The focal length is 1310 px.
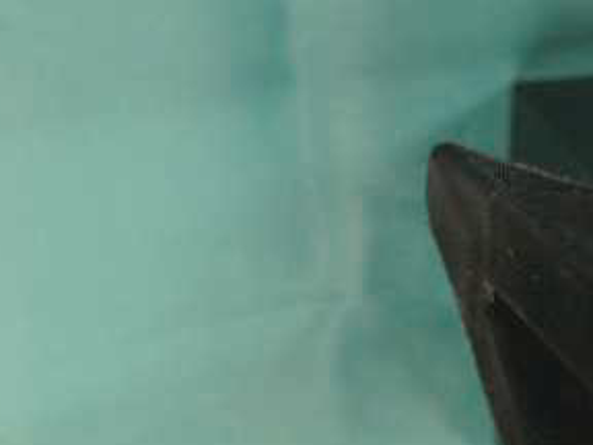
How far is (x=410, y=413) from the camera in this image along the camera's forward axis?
0.440 m

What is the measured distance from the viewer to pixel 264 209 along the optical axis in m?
0.394

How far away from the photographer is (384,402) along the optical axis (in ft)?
1.430

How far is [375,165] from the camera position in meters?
0.396

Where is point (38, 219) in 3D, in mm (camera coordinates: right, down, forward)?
(-75, -1, 378)

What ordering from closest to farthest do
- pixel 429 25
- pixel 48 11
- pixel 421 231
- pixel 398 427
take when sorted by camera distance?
pixel 48 11, pixel 429 25, pixel 421 231, pixel 398 427

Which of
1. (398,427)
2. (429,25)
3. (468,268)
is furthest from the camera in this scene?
(398,427)

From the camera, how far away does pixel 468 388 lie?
44.1 cm

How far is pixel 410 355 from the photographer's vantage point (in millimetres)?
429

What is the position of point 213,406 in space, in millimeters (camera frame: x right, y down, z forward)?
(-27, 58, 422)

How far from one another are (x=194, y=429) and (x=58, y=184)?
0.322 ft

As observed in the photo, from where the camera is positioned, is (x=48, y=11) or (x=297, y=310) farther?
(x=297, y=310)

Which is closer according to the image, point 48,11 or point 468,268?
point 468,268

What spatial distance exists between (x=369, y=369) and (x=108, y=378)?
84 mm

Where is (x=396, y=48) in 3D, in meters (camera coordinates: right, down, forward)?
(0.029, -0.050, 0.380)

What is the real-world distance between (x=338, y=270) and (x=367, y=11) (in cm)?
8.3

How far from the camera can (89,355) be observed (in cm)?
40.3

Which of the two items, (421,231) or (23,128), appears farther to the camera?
(421,231)

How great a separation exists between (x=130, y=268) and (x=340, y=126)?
7.6 cm

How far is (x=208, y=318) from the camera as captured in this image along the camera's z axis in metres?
0.406

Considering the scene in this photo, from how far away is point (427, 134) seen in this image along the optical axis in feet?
1.295

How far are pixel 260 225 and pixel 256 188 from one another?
0.041 ft

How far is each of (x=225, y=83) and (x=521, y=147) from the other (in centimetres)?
9.0
